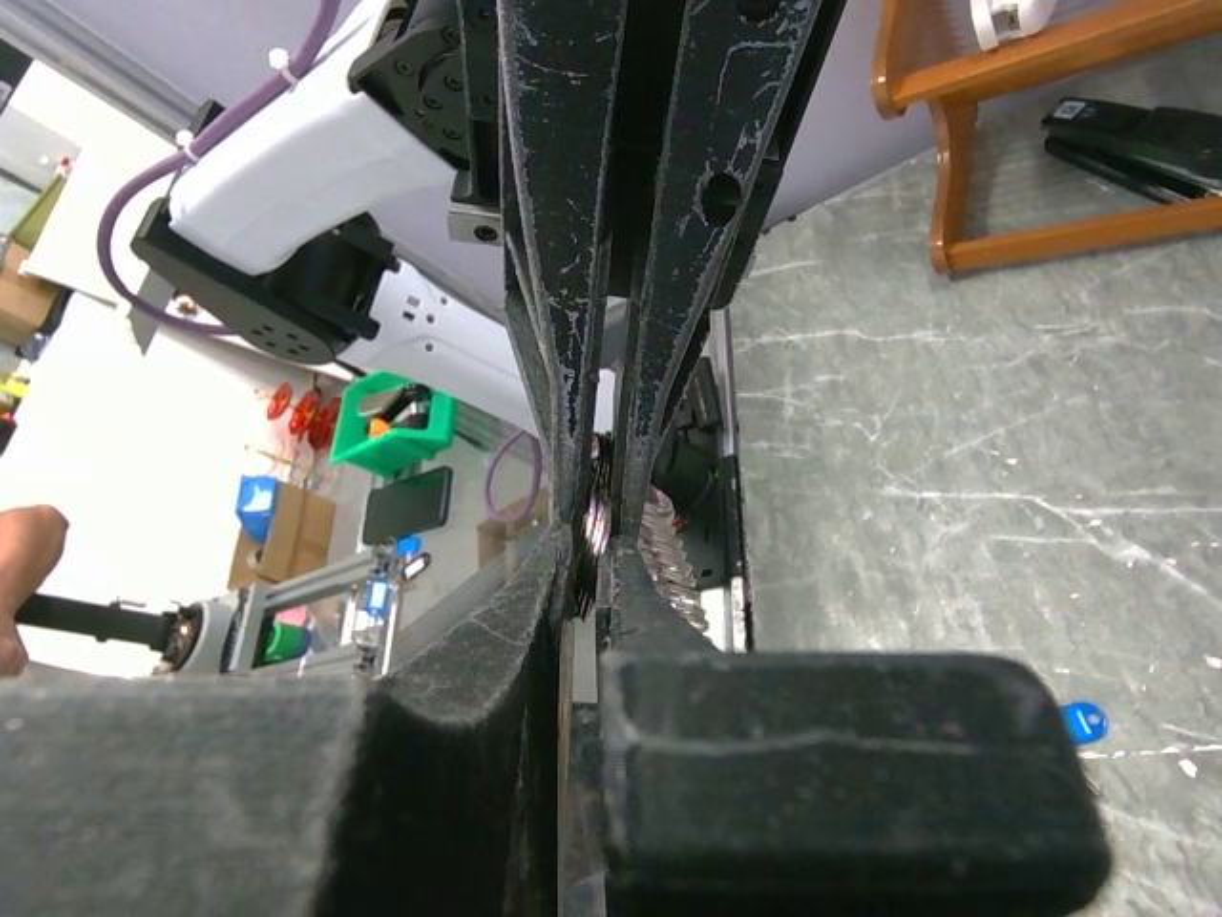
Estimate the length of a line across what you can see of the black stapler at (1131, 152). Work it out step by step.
True size: about 5.5 cm
Edge pixels: (1128, 188), (1136, 107)
Apparent size = sqrt((1136 - 1128)^2 + (188 - 107)^2) = 81 px
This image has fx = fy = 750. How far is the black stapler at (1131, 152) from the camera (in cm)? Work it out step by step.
Depth = focal length * true size / apparent size = 750 * 5.5 / 81 = 50.9 cm
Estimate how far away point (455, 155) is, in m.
0.28
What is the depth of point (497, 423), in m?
0.93
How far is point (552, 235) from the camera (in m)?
0.14
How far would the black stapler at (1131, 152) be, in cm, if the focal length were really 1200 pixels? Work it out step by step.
Depth = focal length * true size / apparent size = 1200 * 5.5 / 81 = 81.5 cm
